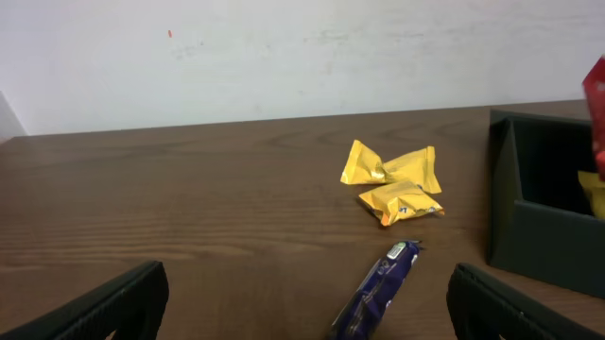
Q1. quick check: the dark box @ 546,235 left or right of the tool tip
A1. Right.

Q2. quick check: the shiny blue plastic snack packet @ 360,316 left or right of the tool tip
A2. Right.

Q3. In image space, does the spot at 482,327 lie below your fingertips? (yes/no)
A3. Yes.

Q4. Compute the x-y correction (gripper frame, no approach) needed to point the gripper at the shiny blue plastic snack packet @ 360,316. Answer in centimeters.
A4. Right by 4.1 centimeters, down by 11.6 centimeters.

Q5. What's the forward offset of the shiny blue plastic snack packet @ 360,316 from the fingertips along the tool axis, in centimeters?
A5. ~7.8 centimeters.

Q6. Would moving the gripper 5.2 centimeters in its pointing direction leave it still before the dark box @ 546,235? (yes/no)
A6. Yes.

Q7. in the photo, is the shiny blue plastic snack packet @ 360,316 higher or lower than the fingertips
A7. Lower.

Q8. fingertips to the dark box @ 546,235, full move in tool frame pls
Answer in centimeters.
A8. Right by 19.2 centimeters, down by 7.9 centimeters, forward by 12.2 centimeters.

